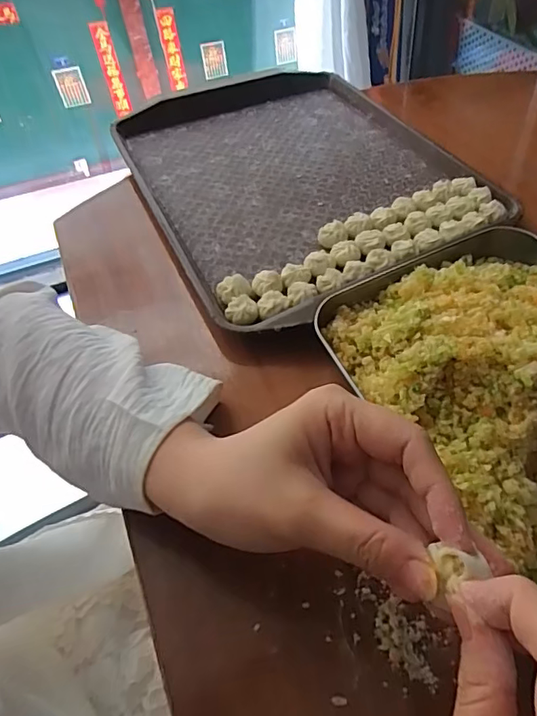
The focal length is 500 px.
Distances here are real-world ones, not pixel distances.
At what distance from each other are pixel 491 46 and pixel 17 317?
1153 millimetres

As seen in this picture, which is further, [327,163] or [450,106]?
[450,106]

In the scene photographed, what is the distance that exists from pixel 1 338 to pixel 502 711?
0.31 meters

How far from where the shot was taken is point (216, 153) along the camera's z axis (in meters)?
0.55

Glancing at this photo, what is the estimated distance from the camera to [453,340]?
0.936ft

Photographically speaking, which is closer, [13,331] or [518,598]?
[518,598]

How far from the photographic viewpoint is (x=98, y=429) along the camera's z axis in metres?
0.29

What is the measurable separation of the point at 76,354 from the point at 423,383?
204 mm

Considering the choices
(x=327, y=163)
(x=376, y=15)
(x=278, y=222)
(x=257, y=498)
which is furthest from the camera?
(x=376, y=15)

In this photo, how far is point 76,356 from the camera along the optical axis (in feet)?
1.03

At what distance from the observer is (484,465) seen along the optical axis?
0.848 ft

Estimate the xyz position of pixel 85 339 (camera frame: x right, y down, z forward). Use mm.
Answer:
(-109, -15, 322)

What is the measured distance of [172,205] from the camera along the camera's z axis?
0.50m

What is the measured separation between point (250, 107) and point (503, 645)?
2.021 feet

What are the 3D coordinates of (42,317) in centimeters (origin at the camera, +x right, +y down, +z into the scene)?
(-14.0, -2.9, 33.4)

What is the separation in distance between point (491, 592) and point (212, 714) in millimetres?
154

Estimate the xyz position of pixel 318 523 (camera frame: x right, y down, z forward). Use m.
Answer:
(0.022, 0.064, 0.212)

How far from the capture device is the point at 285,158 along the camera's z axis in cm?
53.2

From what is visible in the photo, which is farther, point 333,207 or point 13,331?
point 333,207

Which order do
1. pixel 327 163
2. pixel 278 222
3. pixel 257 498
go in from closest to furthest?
pixel 257 498
pixel 278 222
pixel 327 163

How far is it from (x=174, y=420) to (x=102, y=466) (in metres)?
0.05

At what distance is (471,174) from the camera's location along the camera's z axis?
456 mm

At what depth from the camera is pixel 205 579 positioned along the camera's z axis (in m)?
0.29
